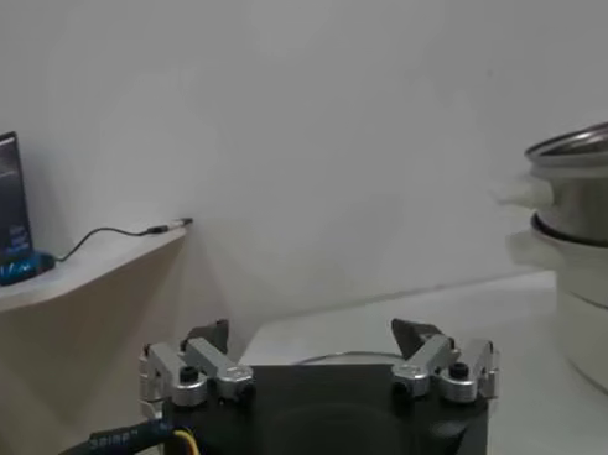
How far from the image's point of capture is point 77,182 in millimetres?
775

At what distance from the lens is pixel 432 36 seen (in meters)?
0.620

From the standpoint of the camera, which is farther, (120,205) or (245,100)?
(120,205)

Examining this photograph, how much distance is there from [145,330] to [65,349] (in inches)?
8.09

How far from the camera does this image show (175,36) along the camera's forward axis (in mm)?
690

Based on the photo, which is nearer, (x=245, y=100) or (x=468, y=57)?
(x=468, y=57)

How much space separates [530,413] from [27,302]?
52.4cm

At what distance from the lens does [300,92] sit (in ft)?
2.198

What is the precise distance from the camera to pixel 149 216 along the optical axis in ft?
2.494

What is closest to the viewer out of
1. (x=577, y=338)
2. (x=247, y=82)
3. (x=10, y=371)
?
(x=577, y=338)

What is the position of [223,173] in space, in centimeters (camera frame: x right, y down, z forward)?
(-14.4, -9.6, 72.0)

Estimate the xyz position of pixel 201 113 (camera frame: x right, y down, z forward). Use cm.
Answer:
(-18.0, -20.0, 70.6)

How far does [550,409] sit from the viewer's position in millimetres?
368

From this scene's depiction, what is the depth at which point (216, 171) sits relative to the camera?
721 mm

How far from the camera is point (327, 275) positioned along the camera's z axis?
2.377ft

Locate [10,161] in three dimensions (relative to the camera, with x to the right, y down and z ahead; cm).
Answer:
(-56.3, -12.7, 75.4)

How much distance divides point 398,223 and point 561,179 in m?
0.352

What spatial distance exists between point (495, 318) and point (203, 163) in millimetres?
525

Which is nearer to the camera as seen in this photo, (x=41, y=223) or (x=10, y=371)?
(x=41, y=223)

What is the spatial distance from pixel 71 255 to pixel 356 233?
19.14 inches

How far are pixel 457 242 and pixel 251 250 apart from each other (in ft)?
1.158

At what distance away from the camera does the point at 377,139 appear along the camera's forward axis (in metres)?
0.663

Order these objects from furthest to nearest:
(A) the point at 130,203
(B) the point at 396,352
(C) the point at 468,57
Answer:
(A) the point at 130,203 > (C) the point at 468,57 > (B) the point at 396,352
